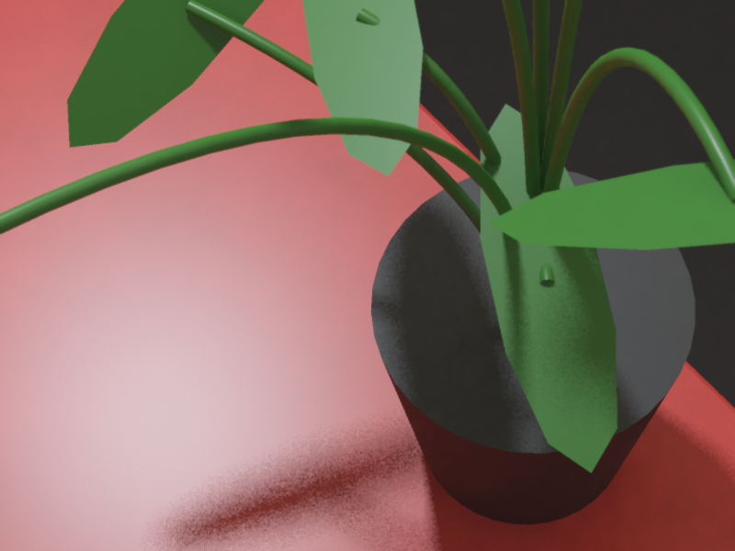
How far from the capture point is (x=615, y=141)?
6.183 feet

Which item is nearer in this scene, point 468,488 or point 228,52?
point 468,488

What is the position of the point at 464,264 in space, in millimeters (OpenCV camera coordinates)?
(28, -3, 732)

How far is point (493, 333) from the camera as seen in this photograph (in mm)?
721

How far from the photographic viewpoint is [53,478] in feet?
2.606

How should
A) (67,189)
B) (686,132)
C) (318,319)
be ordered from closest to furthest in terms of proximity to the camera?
1. (67,189)
2. (318,319)
3. (686,132)

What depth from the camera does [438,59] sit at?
192.4 centimetres

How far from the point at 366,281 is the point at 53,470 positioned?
0.395 ft

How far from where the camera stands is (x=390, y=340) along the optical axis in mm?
720

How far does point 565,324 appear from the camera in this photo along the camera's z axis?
652 mm

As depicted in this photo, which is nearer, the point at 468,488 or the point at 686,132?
the point at 468,488

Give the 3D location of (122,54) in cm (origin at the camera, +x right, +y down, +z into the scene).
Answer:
(-6.8, -6.1, 69.4)

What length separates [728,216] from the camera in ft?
1.577

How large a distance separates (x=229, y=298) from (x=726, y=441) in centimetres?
16.9

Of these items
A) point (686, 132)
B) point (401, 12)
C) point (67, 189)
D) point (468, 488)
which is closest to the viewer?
point (67, 189)

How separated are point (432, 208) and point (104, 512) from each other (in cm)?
14.8

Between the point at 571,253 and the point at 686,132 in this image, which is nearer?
the point at 571,253

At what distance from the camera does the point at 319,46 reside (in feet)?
2.138

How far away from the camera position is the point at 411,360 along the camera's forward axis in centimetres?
71.7

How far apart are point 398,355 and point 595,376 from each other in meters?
0.087

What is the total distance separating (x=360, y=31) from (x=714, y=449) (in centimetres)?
21.8

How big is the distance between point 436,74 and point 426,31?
50.89 inches

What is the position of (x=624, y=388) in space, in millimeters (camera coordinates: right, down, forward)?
(73, 32, 711)
